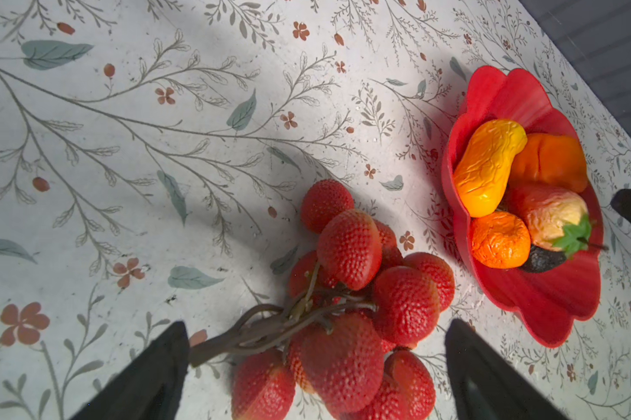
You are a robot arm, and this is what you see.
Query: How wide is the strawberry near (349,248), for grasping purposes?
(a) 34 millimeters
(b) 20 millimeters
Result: (a)
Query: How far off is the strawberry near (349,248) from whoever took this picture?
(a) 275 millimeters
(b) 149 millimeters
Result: (b)
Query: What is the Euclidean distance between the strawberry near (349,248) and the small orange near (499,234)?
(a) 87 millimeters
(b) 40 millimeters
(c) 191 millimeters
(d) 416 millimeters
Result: (c)
